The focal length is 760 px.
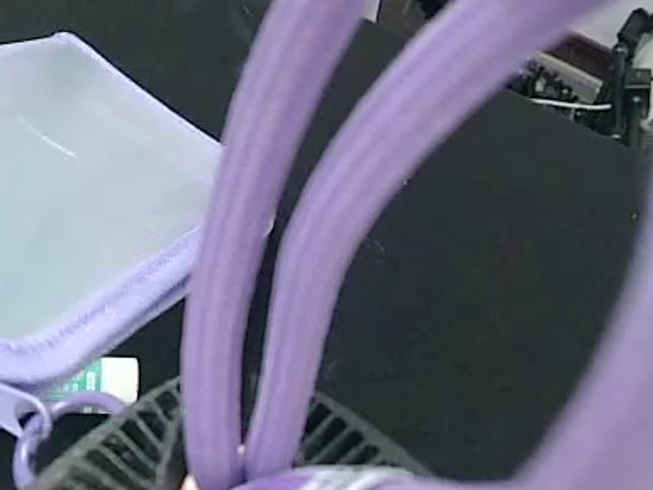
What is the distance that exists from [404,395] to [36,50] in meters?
0.217

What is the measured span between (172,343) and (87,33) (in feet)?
0.529

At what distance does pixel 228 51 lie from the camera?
0.376 meters

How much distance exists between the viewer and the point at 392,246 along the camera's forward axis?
0.340 m

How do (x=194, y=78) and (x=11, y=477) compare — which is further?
(x=194, y=78)

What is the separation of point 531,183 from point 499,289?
2.81 inches

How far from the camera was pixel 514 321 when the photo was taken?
1.105 ft

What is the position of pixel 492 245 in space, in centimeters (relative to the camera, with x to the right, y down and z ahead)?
(7.7, 0.0, 35.8)

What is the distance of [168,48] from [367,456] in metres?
0.295

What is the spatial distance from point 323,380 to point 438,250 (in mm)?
90

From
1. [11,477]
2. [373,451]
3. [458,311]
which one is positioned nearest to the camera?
[373,451]

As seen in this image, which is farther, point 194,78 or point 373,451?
point 194,78

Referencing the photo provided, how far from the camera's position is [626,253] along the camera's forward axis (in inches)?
15.01

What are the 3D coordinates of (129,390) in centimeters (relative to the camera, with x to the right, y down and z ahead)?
(-6.8, 5.1, 26.3)

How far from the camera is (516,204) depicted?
0.377 metres

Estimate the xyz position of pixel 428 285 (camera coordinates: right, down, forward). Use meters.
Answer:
(0.044, 0.018, 0.334)

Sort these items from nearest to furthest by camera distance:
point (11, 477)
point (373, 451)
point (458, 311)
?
point (373, 451)
point (11, 477)
point (458, 311)

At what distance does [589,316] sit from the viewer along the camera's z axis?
352mm

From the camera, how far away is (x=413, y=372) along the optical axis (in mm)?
308

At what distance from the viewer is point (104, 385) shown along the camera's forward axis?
262 mm

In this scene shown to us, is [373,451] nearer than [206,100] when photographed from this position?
Yes

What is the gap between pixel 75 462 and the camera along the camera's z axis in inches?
4.03

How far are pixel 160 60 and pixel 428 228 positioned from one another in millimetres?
147
